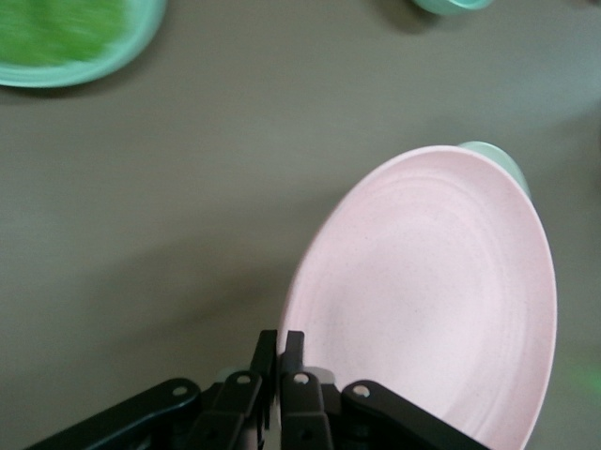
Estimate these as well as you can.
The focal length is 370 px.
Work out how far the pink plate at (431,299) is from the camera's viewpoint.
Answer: 19.6 centimetres
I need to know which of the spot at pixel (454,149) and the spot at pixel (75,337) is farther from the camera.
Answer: the spot at pixel (75,337)
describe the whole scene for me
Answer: A black two-finger gripper reaches in from the bottom edge and holds a tilted pale pink plate by its rim. The surface below is a plain grey-brown. There's a light green dish with something bright green in it at the top left, and parts of other pale green items show at the top and behind the plate.
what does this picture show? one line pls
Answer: A close view of a black gripper holding a pink plate over a grey-brown surface, with some light green dishware around it.
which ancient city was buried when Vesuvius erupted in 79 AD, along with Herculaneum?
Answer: Pompeii
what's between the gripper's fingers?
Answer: the rim of the pink plate
